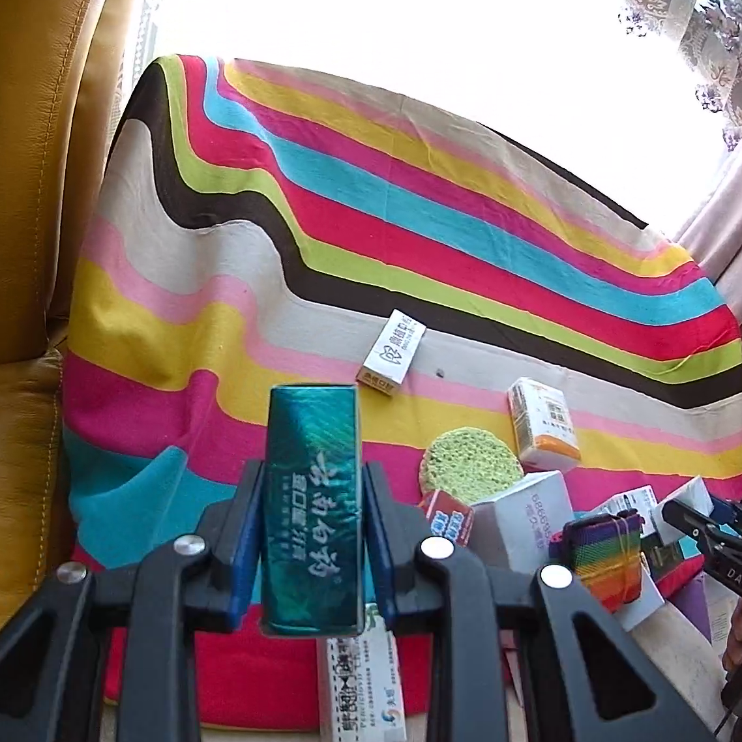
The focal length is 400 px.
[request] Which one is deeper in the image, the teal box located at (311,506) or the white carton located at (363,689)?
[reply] The white carton.
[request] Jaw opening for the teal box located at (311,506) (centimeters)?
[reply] Approx. 2.5 centimeters.
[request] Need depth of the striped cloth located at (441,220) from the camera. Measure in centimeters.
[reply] Approx. 43.6 centimeters.
